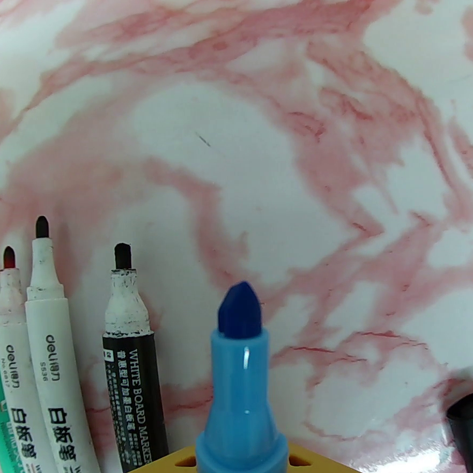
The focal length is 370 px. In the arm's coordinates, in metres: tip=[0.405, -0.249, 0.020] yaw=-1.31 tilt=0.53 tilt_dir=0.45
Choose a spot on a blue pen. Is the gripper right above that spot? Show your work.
Blue pen: at (238, 408)
Spot straight below the gripper: (227, 427)
Gap right in the image: about 0.008 m
Gap up in the image: about 0.026 m
Image right, in the arm's axes = (cos(yaw), sin(yaw)) = (cos(-1.31), sin(-1.31)) = (0.258, -0.966)
Image up, in the arm's axes = (-sin(yaw), cos(yaw)) = (0.966, 0.258)
Move = gap right * image right + gap up * image up = 0.008 * (0.258, -0.966) + 0.026 * (0.966, 0.258) = (0.027, -0.001) m
Goal = tip + move = (0.405, -0.249) + (0.027, -0.001) = (0.432, -0.250) m
Length of the move = sqrt(0.027^2 + (-0.001)^2) = 0.027 m
Lined up (within 0.02 m)? 0.027 >= 0.02, so no
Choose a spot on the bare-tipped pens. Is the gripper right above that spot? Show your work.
Bare-tipped pens: at (47, 349)
Spot straight below the gripper: (227, 427)
Gap right in the image: about -0.052 m
Gap up in the image: about 0.024 m
Image right, in the arm's axes = (cos(yaw), sin(yaw)) = (cos(-1.31), sin(-1.31)) = (0.258, -0.966)
Image up, in the arm's axes = (-sin(yaw), cos(yaw)) = (0.966, 0.258)
Move = gap right * image right + gap up * image up = -0.052 * (0.258, -0.966) + 0.024 * (0.966, 0.258) = (0.010, 0.056) m
Goal = tip + move = (0.405, -0.249) + (0.010, 0.056) = (0.415, -0.193) m
Length of the move = sqrt(0.010^2 + 0.056^2) = 0.057 m
Lined up (within 0.02 m)? 0.057 >= 0.02, so no
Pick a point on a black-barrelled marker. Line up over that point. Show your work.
Black-barrelled marker: at (130, 375)
Spot straight below the gripper: (227, 427)
Gap right in the image: about -0.024 m
Gap up in the image: about 0.019 m
Image right, in the arm's axes = (cos(yaw), sin(yaw)) = (cos(-1.31), sin(-1.31)) = (0.258, -0.966)
Image up, in the arm's axes = (-sin(yaw), cos(yaw)) = (0.966, 0.258)
Move = gap right * image right + gap up * image up = -0.024 * (0.258, -0.966) + 0.019 * (0.966, 0.258) = (0.012, 0.028) m
Goal = tip + move = (0.405, -0.249) + (0.012, 0.028) = (0.417, -0.221) m
Length of the move = sqrt(0.012^2 + 0.028^2) = 0.030 m
Lined up before the move (within 0.02 m)? 0.030 >= 0.02, so no
